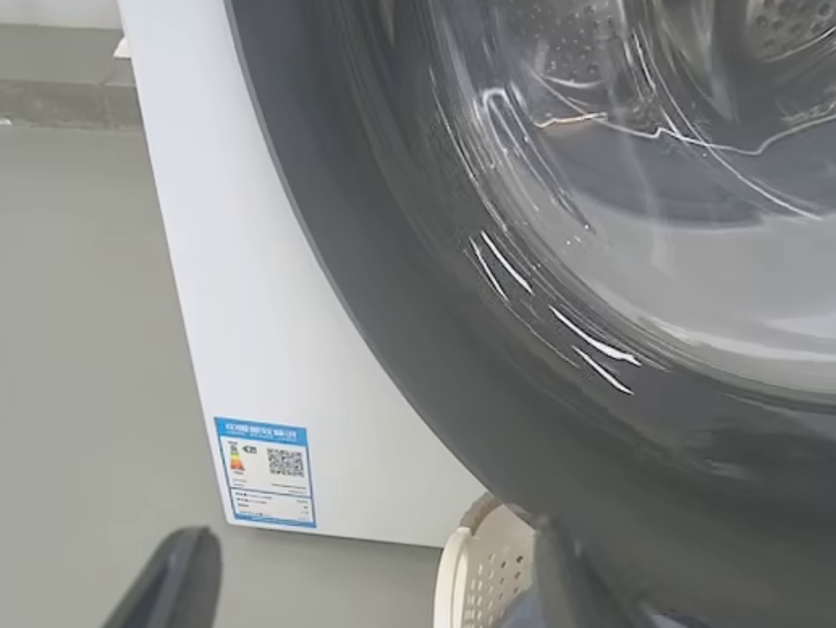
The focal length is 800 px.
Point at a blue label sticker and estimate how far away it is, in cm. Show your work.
Location: (267, 471)
Opposite edges: (224, 477), (310, 469)
Size in pixels = √((310 - 224)² + (477 - 469)²) = 86 px
Actual size ≈ 6.3 cm
Depth = focal length · actual size / size in pixels = 800 · 6.3 / 86 = 58.6 cm
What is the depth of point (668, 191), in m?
0.41
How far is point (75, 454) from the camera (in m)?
0.67
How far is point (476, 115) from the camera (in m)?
0.38
